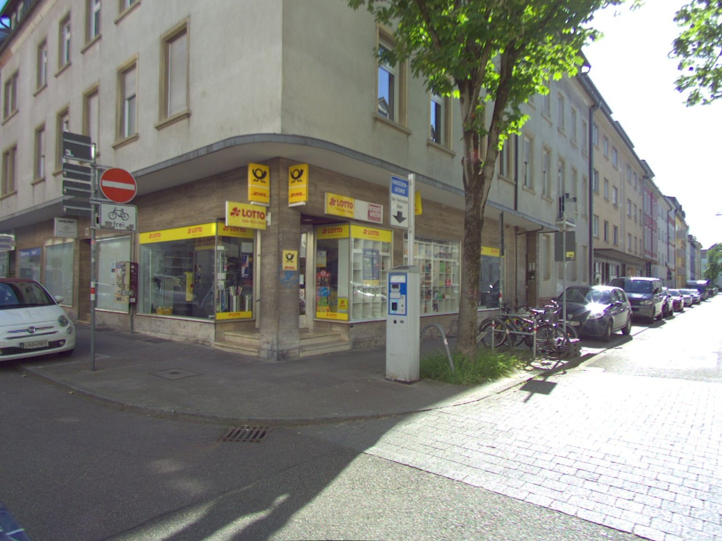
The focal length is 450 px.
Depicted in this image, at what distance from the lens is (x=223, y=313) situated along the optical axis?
9.26m

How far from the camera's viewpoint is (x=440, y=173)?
12.7 metres

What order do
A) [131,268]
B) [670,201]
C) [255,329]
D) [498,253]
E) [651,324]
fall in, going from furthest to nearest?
[670,201] > [651,324] > [498,253] > [131,268] > [255,329]

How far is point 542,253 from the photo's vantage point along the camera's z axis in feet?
65.0

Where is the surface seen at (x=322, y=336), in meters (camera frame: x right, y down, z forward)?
(-0.80, 1.32, 9.14)

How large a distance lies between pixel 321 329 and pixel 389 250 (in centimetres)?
244

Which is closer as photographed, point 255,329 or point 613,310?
point 255,329

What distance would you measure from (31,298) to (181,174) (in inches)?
144

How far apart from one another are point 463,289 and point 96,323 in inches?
429

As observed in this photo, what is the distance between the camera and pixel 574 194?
24.6m

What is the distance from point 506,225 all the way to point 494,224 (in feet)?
3.44

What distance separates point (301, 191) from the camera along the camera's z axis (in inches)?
312

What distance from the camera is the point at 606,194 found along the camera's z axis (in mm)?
31468

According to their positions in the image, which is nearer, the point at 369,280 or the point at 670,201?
the point at 369,280

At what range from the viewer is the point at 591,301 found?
44.2 feet

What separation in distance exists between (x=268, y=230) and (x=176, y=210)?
2230 millimetres

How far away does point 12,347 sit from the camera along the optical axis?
7.14 m

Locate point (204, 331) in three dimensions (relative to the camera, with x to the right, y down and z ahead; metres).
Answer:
(-3.29, 1.25, 9.28)

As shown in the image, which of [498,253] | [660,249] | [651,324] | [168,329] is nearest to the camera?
[168,329]

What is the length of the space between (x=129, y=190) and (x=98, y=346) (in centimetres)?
361

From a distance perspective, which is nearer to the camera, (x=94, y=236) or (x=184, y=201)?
(x=184, y=201)

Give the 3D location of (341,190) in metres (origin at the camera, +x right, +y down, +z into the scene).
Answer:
(-0.42, -1.61, 9.27)

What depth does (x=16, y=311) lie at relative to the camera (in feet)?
24.6
